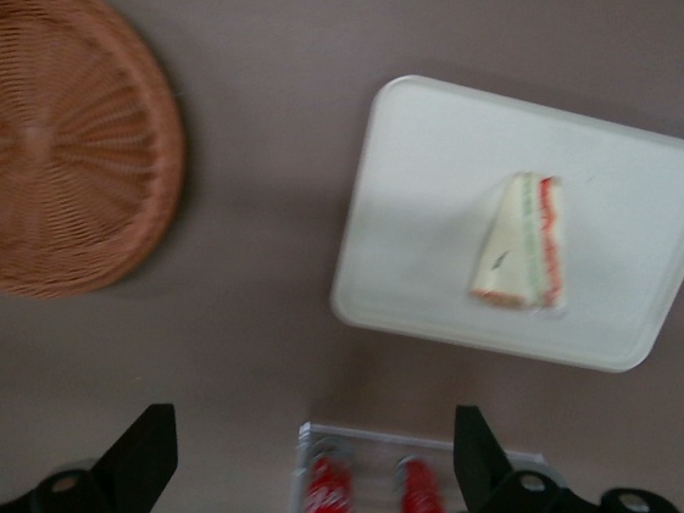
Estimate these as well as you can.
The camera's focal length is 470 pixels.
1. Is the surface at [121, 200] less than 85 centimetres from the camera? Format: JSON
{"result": true}
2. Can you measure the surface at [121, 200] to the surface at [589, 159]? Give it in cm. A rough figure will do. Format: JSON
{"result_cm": 48}
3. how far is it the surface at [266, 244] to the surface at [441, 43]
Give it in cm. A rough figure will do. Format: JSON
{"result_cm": 27}
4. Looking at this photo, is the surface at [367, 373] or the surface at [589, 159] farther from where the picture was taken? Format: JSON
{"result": "surface at [367, 373]"}
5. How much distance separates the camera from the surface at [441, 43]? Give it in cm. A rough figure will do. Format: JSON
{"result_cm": 45}
